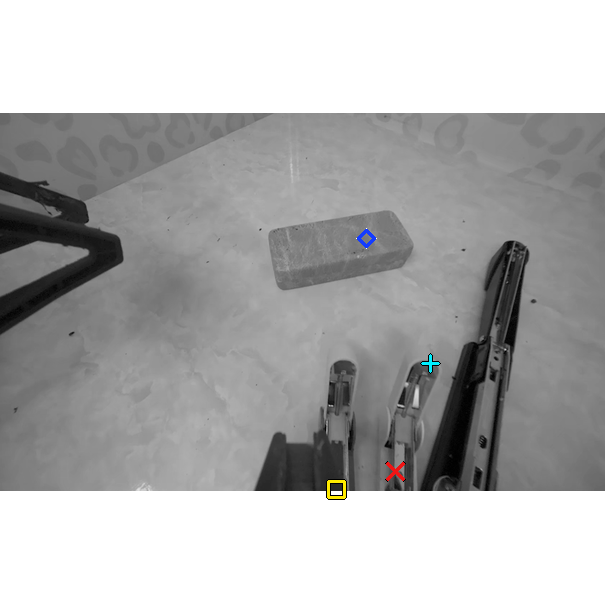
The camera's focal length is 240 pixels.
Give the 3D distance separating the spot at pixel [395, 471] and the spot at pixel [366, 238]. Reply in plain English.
It comes to 213 mm.
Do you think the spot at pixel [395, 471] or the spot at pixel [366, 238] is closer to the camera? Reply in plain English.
Pretty sure it's the spot at pixel [395, 471].
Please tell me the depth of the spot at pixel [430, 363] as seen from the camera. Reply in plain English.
About 167 mm from the camera.
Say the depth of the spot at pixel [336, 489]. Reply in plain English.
Roughly 65 mm from the viewpoint.
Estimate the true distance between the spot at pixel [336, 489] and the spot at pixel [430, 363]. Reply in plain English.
Close to 129 mm.
